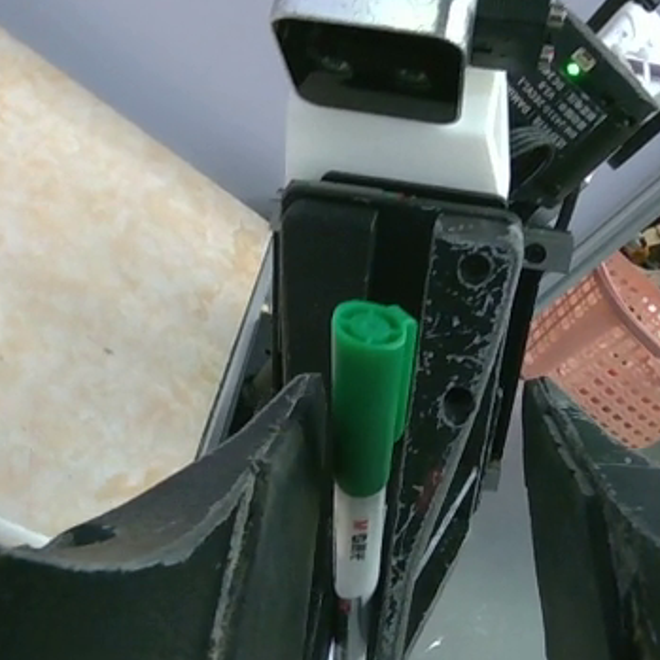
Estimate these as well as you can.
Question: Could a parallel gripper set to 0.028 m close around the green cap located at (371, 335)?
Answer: Yes

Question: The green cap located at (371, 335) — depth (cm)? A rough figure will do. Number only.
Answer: 11

